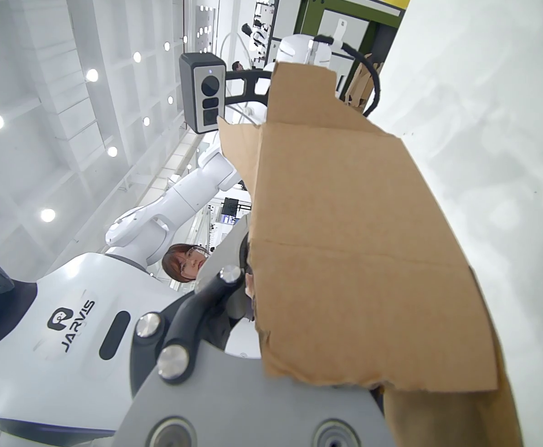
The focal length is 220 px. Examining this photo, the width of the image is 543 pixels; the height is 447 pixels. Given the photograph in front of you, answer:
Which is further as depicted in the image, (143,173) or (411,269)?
(143,173)

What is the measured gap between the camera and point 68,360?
0.867 feet

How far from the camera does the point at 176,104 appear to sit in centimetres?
592.2

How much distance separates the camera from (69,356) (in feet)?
0.874

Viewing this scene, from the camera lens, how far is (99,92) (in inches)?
147.32

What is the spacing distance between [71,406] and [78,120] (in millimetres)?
5129

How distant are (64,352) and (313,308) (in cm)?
38.1

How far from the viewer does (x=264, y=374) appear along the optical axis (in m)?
0.056

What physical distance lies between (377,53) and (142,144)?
5.935 m

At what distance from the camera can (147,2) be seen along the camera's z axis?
152.60 inches

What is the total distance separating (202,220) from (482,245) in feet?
19.240

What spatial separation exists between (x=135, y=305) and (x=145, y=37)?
20.743 ft

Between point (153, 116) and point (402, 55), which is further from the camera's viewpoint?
point (153, 116)

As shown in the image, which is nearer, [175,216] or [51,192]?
[175,216]

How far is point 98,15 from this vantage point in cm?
304.7

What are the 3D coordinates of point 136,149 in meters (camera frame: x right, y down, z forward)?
(-3.346, -1.834, 5.009)

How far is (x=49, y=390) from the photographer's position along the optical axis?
248mm

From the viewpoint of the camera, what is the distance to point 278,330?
61 mm

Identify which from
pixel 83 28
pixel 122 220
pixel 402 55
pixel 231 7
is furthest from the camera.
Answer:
pixel 231 7

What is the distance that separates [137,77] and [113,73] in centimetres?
67.4

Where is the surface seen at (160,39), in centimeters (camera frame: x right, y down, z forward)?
(-271.5, -450.2, 462.7)

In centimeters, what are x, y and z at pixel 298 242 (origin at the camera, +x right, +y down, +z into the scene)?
(0.9, 0.6, 7.6)

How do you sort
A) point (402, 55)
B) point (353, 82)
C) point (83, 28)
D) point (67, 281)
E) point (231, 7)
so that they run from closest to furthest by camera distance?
point (67, 281) < point (402, 55) < point (353, 82) < point (83, 28) < point (231, 7)
